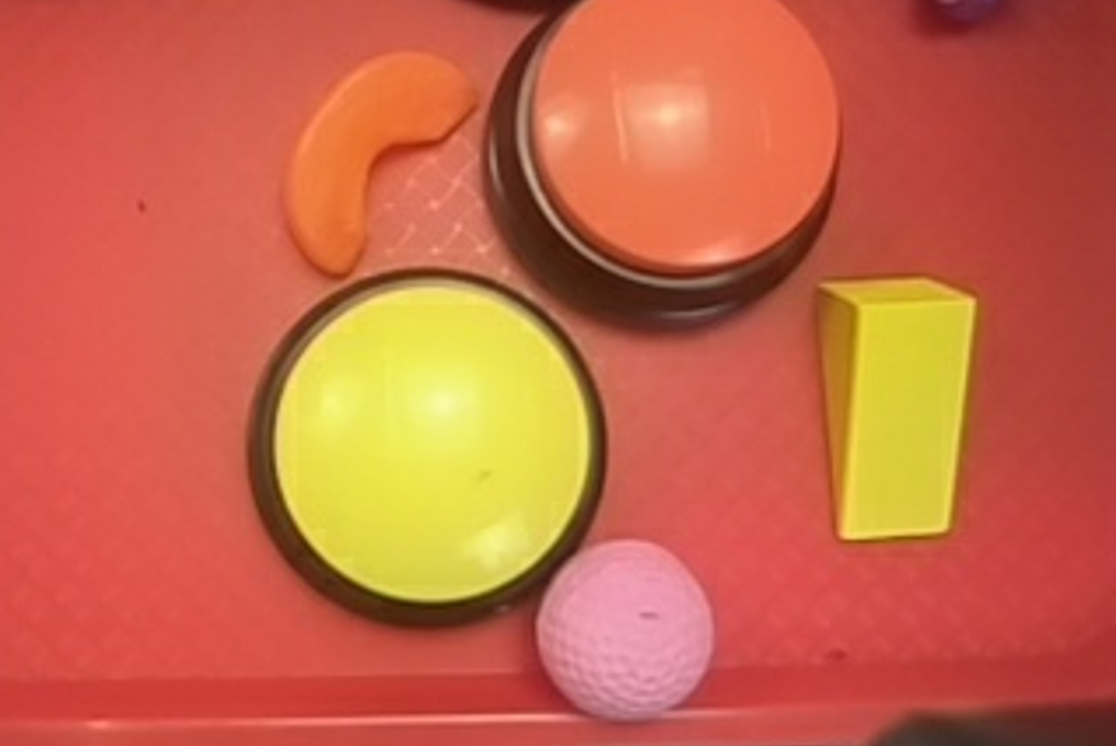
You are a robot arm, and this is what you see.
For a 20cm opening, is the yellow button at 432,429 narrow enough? yes
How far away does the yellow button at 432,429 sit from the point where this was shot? 10.1in
